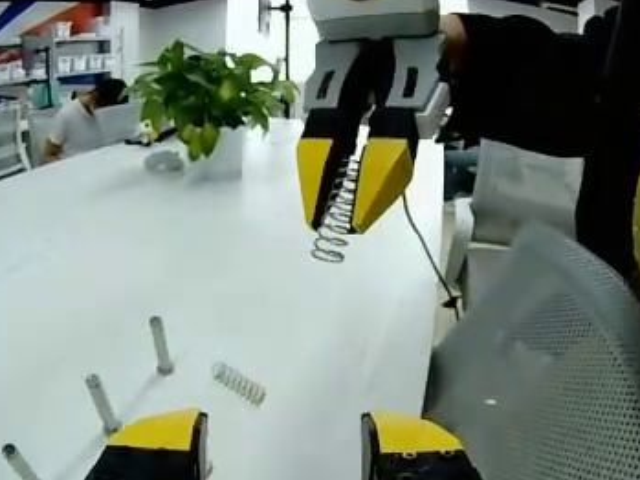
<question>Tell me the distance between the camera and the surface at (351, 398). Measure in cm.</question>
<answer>About 31.5 centimeters.</answer>
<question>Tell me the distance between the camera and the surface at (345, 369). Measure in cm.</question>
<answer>About 34.9 centimeters.</answer>
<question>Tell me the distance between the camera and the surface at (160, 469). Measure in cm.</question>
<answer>About 7.0 centimeters.</answer>
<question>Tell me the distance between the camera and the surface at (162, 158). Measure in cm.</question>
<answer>About 99.1 centimeters.</answer>
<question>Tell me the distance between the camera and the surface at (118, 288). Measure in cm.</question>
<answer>About 44.0 centimeters.</answer>
